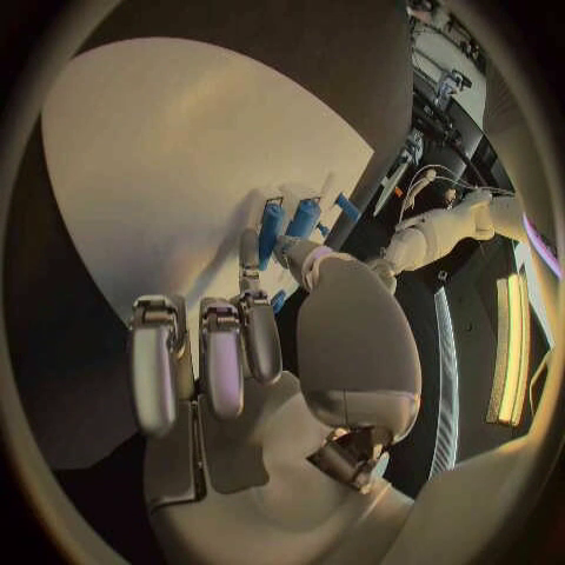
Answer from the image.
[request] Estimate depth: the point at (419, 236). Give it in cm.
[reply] 31 cm
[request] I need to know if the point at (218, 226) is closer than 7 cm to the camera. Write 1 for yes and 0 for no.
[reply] 0
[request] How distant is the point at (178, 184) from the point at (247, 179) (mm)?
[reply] 48 mm
